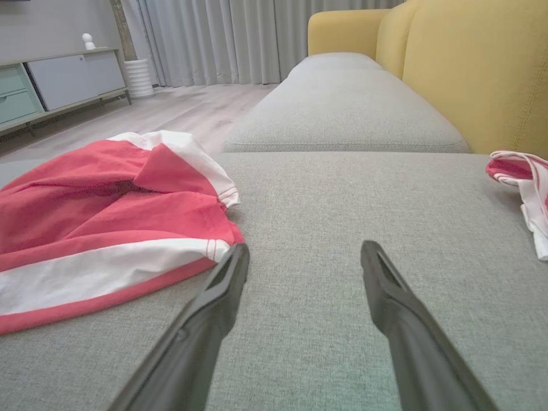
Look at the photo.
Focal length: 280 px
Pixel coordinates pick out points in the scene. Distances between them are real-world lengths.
I'm wondering how far pixel 188,67 is from pixel 27,252.
Answer: roughly 3964 mm
How far is it from pixel 124,258 over to pixel 165,318?
Answer: roughly 54 mm
Under 100 mm from the camera, pixel 27,252?
Answer: no
Which one is closer up, pixel 105,365 or pixel 188,67?
Answer: pixel 105,365
Please tell me the depth of pixel 488,214 as seen from the camera.
Answer: roughly 248 mm
What's the length of the vector from pixel 105,365 to pixel 488,214?
Answer: roughly 326 mm
Am I right that pixel 111,100 is closer to the camera than pixel 165,318, or not?
Answer: no
